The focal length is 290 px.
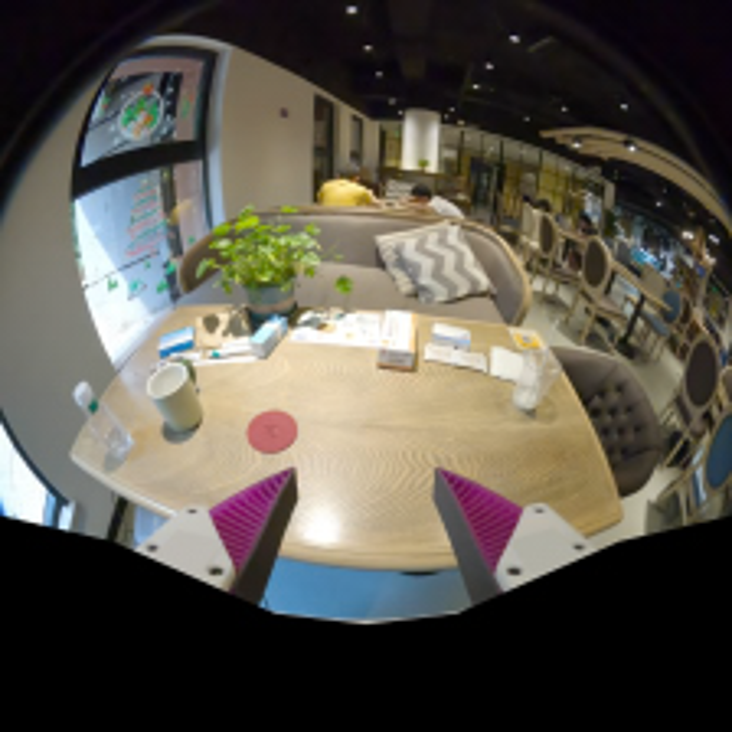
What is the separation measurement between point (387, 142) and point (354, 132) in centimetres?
88.0

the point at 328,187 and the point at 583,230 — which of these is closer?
the point at 328,187

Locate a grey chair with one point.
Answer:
(612,410)

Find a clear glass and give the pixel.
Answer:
[102, 423]

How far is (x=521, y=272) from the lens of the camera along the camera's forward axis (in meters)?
1.141

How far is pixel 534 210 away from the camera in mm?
2758

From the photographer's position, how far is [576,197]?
13.646 feet

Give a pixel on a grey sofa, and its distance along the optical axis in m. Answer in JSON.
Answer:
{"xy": [367, 285], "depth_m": 1.373}

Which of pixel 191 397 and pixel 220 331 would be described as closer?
pixel 191 397

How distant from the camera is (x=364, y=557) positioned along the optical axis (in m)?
0.305

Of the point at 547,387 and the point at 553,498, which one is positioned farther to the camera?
the point at 547,387

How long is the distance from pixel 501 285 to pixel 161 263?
188.2 centimetres

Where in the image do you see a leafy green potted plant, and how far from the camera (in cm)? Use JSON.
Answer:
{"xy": [259, 253], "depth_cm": 57.4}

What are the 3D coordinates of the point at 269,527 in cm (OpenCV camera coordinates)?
(-4.0, 6.6, 9.8)

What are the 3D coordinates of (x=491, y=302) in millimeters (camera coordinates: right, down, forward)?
(632, -317, 1322)

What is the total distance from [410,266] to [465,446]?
1.072m

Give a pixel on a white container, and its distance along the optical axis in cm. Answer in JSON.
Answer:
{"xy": [524, 374], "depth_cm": 48.8}

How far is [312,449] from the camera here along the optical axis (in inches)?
17.09

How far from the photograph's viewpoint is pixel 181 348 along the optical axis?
60.1cm

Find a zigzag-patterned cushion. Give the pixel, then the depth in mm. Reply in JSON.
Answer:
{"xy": [429, 263], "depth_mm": 1291}

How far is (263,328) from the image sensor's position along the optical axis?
24.41 inches

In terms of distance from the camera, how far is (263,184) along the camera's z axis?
1.997 metres

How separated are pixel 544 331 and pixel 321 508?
2.580 metres
